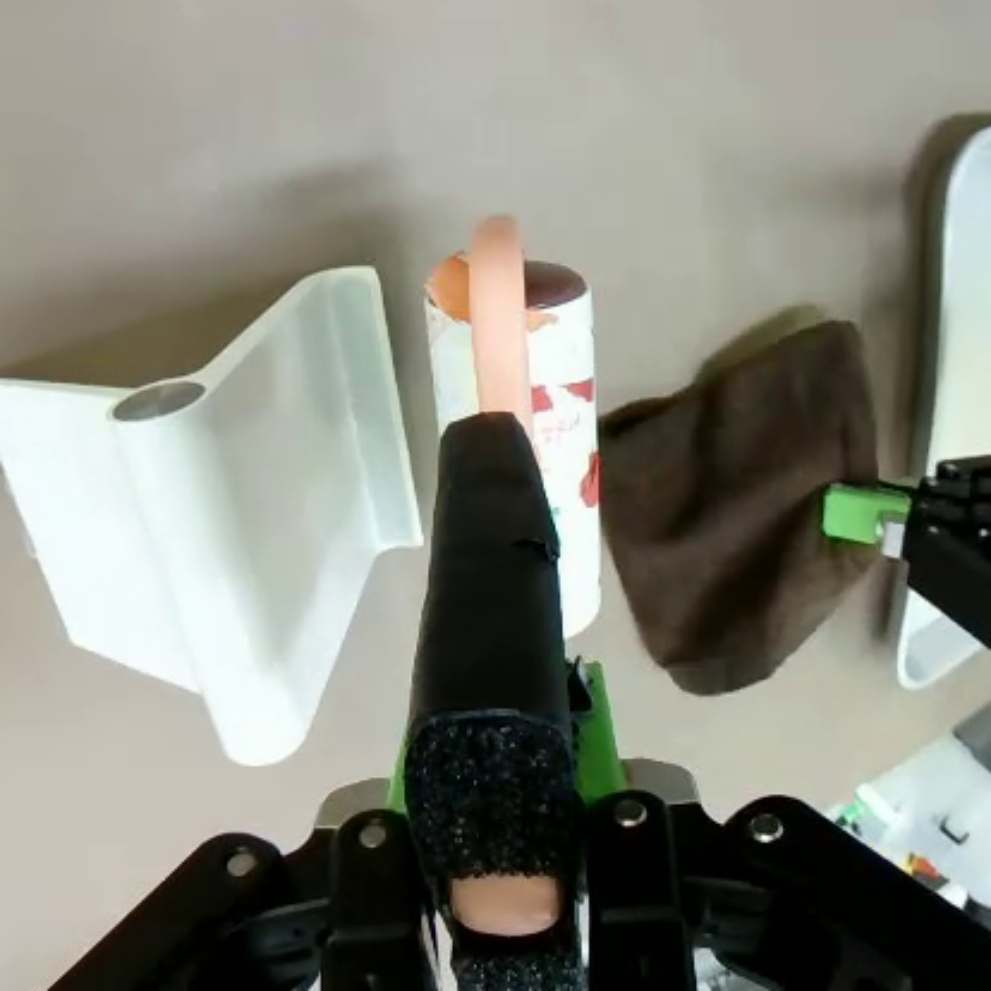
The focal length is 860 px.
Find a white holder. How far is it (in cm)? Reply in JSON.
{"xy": [211, 513], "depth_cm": 20.1}
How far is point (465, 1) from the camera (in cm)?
26.1
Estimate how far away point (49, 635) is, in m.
0.290
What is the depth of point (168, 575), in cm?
20.8
